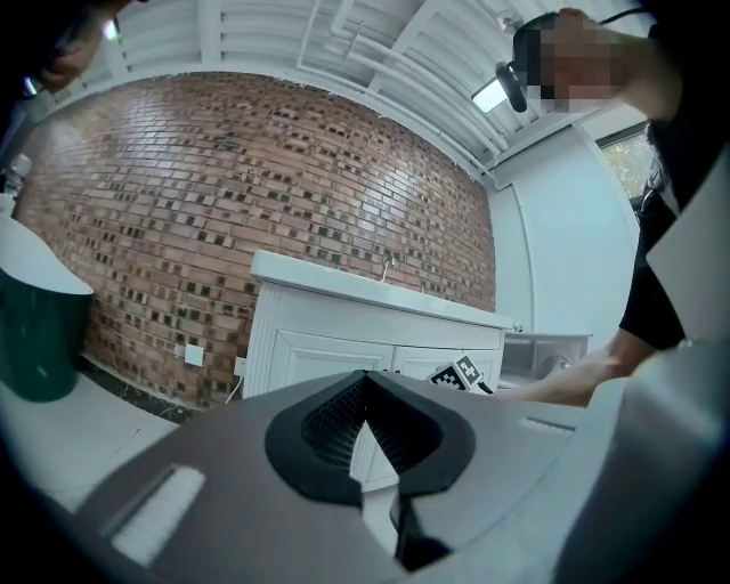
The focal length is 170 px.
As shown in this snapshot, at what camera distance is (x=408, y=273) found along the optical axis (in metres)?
1.055

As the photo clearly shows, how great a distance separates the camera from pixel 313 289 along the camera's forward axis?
0.333 meters

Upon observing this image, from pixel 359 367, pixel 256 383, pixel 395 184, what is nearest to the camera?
pixel 256 383

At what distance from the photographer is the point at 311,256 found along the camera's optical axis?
814mm

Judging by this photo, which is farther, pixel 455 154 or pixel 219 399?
pixel 455 154

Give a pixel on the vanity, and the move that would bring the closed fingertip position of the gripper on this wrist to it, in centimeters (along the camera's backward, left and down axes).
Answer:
(309,348), offset (-23.7, 12.6, 7.2)

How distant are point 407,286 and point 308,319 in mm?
794

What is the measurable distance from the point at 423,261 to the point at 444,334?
715 mm

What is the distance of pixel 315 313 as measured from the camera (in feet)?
1.175

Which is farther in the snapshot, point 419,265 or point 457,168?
point 457,168

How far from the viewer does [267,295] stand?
319mm

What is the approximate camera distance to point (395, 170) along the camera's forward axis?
1.106 metres

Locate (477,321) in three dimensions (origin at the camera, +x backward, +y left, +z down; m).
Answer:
(-0.524, -0.384, 0.107)

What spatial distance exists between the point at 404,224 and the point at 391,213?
0.109 m

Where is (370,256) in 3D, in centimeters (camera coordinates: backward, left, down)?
(-95.0, -2.9, -18.9)

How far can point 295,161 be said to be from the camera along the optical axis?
804 mm

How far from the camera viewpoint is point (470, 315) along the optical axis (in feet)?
1.667

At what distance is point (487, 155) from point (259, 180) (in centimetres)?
256.8
